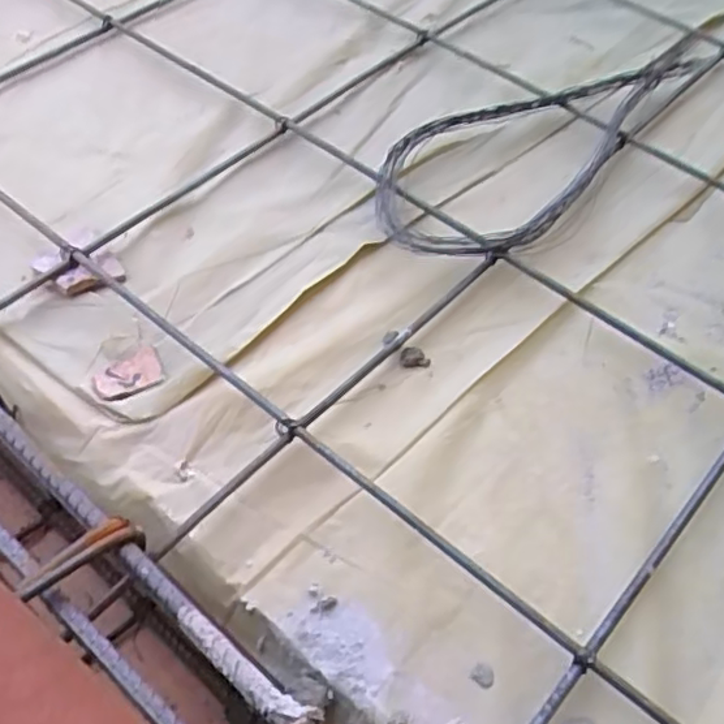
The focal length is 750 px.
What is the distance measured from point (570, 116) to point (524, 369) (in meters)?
0.297

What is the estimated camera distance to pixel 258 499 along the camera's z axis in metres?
0.486

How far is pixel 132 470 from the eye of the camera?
497mm

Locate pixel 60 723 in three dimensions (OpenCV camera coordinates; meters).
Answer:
(-0.085, 0.101, 0.210)

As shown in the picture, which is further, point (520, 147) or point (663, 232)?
point (520, 147)

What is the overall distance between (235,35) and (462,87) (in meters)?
0.242

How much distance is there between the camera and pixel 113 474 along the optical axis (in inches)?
19.51

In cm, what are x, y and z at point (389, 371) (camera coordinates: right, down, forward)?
(2.0, 0.7, 53.4)

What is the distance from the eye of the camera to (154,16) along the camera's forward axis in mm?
822

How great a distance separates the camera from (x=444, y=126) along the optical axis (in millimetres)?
651

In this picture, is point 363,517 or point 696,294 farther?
point 696,294

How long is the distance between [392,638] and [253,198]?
0.375 meters

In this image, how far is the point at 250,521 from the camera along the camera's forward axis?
47.7 cm

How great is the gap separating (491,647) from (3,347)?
15.65 inches

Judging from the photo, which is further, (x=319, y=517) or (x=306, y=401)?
(x=306, y=401)

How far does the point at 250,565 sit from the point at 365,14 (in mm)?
582

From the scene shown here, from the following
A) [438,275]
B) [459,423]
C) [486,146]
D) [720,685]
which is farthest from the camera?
[486,146]

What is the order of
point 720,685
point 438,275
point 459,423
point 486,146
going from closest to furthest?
point 720,685
point 459,423
point 438,275
point 486,146

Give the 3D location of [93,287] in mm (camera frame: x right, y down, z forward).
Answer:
(-205, -57, 569)

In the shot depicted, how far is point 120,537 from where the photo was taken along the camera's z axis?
1.334 feet

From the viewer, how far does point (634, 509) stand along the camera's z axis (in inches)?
18.76

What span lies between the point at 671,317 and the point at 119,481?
41.4 centimetres

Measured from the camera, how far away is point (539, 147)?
2.247 feet
